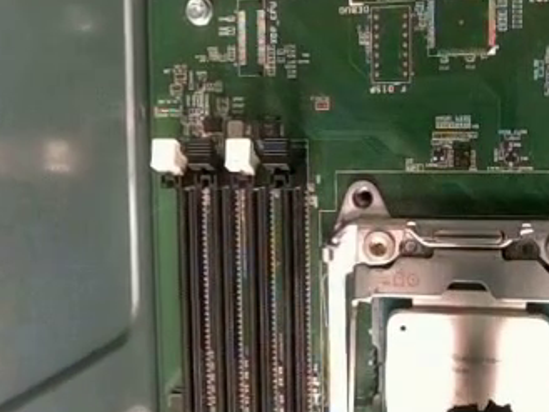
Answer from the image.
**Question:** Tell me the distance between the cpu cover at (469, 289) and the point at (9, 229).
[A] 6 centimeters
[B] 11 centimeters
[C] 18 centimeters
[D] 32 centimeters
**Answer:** [B] 11 centimeters

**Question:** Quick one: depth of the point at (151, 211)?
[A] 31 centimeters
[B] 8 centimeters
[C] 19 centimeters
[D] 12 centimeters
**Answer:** [C] 19 centimeters

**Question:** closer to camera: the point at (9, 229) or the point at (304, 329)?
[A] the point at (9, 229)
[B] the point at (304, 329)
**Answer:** [A] the point at (9, 229)

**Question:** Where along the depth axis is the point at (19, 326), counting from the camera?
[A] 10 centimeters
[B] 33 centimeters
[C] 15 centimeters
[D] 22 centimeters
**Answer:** [C] 15 centimeters

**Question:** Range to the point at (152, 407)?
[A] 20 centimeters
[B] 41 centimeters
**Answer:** [A] 20 centimeters

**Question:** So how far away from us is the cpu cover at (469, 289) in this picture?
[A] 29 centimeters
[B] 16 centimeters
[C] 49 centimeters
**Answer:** [B] 16 centimeters

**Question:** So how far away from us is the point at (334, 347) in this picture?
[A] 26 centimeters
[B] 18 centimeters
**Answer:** [B] 18 centimeters

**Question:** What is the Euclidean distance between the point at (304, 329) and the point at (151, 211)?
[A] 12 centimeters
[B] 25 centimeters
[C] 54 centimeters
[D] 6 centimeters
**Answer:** [D] 6 centimeters

